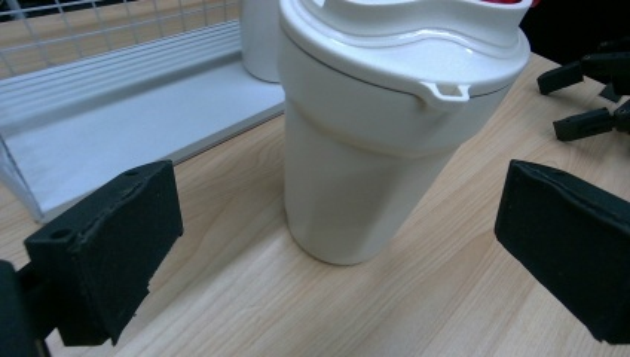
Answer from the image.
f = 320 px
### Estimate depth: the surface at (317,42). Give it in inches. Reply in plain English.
From the look of it, the surface at (317,42) is 3.8 in from the camera.

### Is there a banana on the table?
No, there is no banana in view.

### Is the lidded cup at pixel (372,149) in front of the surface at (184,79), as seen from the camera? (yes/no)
Yes.

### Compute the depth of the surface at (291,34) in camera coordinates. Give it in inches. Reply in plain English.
The image puts the surface at (291,34) at a depth of 4.1 in.

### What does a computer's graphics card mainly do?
It processes and produces the images shown on the screen.

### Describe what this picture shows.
A white lidded cup stands on a light wood-grain surface between two open black gripper fingers, with a white tray or shelf and wire mesh behind it.

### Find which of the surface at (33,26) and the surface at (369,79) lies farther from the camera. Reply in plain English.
Looking at the surface at (33,26) and the surface at (369,79), the one further back is the surface at (33,26).

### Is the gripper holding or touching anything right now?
No, its black fingers are open and not holding anything.

